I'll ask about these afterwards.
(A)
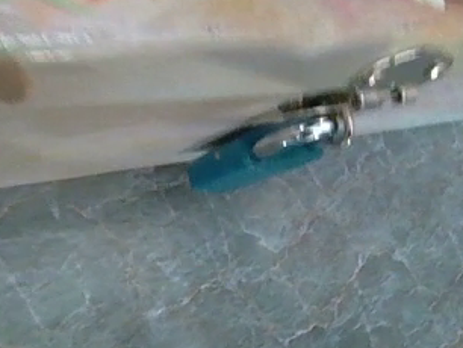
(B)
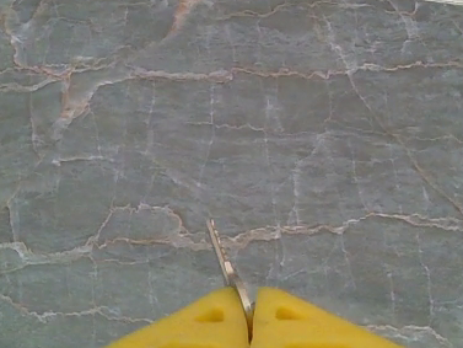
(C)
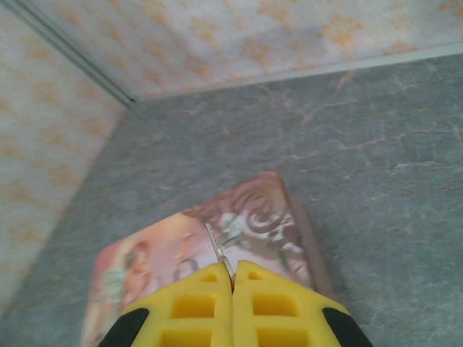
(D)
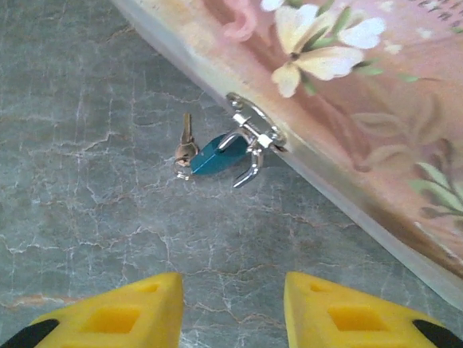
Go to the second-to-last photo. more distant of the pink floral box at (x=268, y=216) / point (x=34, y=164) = point (x=34, y=164)
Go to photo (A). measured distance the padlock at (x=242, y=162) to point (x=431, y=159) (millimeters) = 103
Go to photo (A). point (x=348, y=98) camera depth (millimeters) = 118
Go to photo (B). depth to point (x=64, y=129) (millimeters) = 201
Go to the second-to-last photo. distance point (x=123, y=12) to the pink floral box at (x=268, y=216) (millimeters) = 482
